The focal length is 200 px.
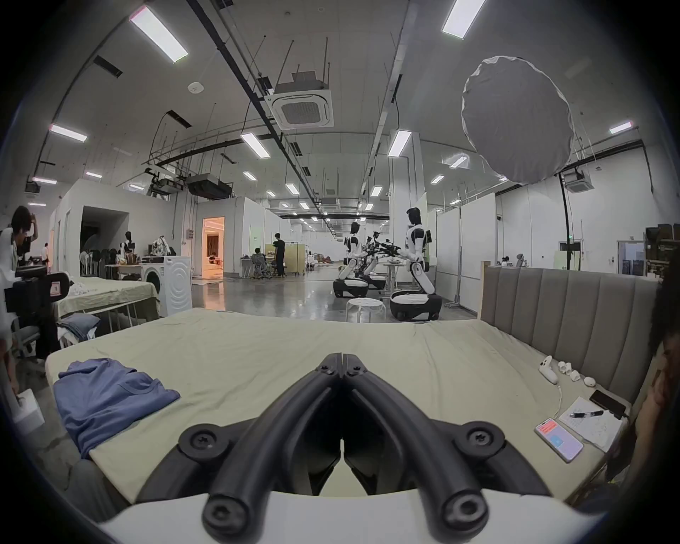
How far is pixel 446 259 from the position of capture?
3690 mm

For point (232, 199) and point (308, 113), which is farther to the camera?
point (232, 199)

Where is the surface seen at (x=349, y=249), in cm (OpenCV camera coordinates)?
(19.7, -46.1, 411.4)

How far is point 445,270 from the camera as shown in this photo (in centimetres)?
373.8

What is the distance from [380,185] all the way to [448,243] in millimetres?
4736

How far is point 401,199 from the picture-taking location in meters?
6.008

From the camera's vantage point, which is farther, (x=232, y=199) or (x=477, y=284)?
(x=232, y=199)

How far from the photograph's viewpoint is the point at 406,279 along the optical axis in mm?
5517

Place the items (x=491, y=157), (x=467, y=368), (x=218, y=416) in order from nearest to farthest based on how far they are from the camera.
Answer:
(x=218, y=416)
(x=467, y=368)
(x=491, y=157)

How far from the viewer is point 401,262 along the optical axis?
12.613 feet

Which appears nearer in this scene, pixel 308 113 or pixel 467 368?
pixel 467 368

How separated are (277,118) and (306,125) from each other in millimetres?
559

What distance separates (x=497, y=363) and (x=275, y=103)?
3828 millimetres

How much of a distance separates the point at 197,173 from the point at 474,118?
8868 millimetres

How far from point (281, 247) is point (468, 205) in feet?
20.458

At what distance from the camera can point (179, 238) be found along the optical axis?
5951 millimetres

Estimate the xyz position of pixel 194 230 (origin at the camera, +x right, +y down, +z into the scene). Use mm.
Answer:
(-5876, -1708, 6664)

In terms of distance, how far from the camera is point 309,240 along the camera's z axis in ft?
27.113

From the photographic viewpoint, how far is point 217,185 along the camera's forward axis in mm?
5792

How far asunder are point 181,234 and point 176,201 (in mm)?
1414

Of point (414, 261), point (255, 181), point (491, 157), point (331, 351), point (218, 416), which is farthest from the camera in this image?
point (255, 181)

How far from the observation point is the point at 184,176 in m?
5.555

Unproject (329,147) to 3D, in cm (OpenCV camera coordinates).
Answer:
(-38.9, -474.6, 672.9)
